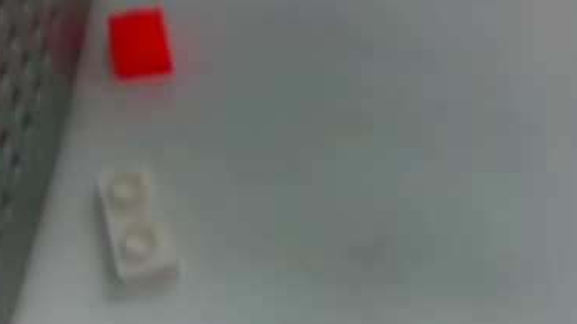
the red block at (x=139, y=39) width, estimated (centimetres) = 1.6
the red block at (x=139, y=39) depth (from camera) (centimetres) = 26.6
